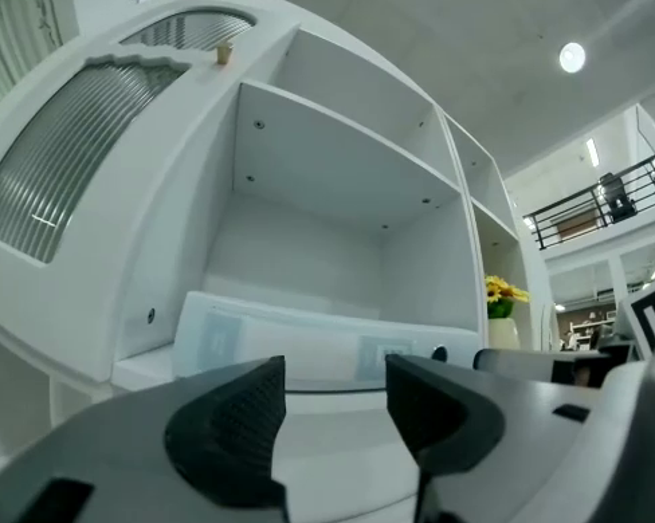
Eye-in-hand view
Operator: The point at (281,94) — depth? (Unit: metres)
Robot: Approx. 0.209 metres
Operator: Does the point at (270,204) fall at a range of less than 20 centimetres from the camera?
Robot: No
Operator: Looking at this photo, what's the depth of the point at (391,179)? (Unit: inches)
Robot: Approx. 12.8 inches
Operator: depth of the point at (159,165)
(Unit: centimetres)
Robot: Approx. 12.3 centimetres
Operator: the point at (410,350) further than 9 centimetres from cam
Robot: Yes
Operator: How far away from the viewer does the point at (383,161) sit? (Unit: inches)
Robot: Approx. 11.5 inches
